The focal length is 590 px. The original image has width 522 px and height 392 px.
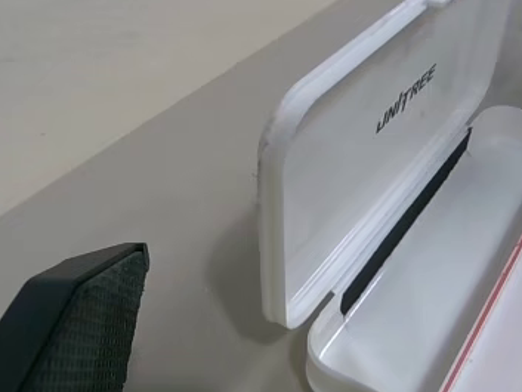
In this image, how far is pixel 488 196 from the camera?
26.4 cm

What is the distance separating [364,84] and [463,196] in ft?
0.357

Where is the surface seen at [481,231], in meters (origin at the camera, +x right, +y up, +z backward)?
(0.096, -0.015, -0.246)

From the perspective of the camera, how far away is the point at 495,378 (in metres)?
0.190

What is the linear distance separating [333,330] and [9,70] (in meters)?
0.295

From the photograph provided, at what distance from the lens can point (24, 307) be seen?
7.3 cm

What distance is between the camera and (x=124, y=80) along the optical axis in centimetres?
37.6

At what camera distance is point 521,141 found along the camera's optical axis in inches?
11.53

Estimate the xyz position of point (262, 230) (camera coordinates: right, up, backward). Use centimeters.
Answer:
(0.1, -0.9, -15.8)

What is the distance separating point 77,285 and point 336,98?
0.358 ft

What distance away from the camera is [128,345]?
0.093m

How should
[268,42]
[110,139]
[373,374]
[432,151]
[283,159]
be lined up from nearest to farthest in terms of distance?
1. [283,159]
2. [373,374]
3. [432,151]
4. [110,139]
5. [268,42]

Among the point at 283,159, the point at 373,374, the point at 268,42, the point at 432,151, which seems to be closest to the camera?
the point at 283,159

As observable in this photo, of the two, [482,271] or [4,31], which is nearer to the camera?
[482,271]

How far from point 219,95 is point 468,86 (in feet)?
0.476

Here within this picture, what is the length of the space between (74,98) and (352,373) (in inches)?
9.85

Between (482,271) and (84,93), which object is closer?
(482,271)

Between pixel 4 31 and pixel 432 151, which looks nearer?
pixel 432 151

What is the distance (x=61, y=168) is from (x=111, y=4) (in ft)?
0.684

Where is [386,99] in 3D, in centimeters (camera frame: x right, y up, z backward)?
(4.4, 3.4, -20.4)

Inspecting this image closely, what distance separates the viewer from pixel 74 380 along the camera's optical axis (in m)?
0.071

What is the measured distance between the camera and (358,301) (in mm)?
220

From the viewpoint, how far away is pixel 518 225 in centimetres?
24.6
